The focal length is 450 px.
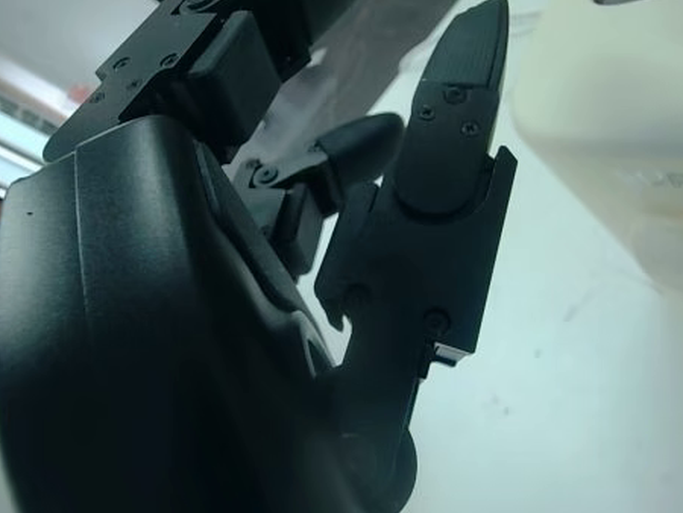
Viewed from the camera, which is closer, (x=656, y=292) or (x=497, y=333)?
(x=656, y=292)

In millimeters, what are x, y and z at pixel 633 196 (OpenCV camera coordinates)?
(89, -18, 136)

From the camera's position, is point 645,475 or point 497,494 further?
point 497,494

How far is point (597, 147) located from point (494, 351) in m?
0.188

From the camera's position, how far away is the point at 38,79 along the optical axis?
3507 millimetres

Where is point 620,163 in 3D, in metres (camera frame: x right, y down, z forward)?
(0.077, -0.026, 0.124)

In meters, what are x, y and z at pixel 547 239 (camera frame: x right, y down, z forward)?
(0.133, -0.011, 0.291)

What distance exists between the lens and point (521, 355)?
0.274 metres

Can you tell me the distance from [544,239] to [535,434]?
0.119 m

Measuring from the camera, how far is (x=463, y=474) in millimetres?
272

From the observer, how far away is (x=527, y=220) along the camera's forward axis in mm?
308

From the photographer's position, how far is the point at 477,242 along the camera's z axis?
7.9 cm

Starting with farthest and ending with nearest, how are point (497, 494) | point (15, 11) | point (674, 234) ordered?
point (15, 11), point (497, 494), point (674, 234)

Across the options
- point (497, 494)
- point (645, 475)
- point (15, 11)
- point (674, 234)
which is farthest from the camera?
point (15, 11)

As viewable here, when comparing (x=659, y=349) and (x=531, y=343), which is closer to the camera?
(x=659, y=349)

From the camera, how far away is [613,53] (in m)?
0.126

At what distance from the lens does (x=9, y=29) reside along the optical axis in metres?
3.282

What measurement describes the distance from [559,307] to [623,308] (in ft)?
0.111

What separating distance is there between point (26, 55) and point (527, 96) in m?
4.375

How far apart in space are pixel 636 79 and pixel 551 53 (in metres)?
0.033

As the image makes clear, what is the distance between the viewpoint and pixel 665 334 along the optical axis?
224 millimetres

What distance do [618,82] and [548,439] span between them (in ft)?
0.634

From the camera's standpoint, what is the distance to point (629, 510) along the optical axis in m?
0.208
